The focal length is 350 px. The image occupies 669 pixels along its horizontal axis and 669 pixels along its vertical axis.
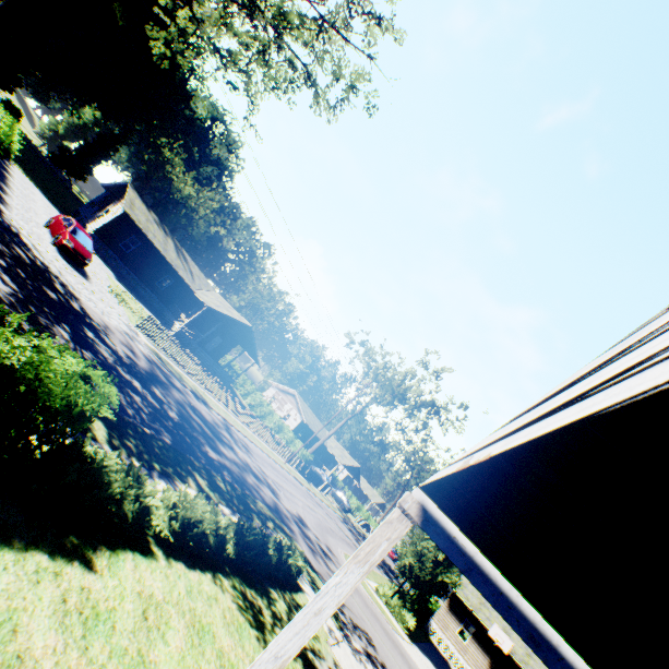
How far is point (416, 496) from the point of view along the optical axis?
4157mm

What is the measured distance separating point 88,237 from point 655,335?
26.7 metres

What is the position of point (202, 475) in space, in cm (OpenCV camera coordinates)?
(-472, 504, 1247)

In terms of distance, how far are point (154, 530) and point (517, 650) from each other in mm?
37565

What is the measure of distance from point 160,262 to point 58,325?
87.5 ft

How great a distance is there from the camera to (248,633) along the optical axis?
25.7ft

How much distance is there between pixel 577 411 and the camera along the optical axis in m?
1.00

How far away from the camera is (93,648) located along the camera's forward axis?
15.0ft

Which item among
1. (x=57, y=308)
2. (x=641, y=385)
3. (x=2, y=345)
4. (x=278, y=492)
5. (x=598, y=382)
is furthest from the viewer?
(x=278, y=492)

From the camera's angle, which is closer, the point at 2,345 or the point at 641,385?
the point at 641,385

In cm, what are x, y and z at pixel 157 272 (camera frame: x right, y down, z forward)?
(-1831, -639, 3610)

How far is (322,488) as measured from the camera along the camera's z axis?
148ft

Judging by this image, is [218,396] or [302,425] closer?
[218,396]

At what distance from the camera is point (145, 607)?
587cm

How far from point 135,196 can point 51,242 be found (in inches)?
710

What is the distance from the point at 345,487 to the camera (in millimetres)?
72328

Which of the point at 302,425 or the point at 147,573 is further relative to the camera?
the point at 302,425

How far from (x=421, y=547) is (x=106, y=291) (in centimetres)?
2772

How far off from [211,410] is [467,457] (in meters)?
23.2

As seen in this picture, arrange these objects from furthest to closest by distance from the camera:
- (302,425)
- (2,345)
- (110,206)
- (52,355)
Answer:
(302,425) > (110,206) > (52,355) > (2,345)

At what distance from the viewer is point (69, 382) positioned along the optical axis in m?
5.44

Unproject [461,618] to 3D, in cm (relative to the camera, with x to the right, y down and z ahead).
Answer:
(1169, 2631, 3235)

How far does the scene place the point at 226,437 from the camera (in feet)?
69.3
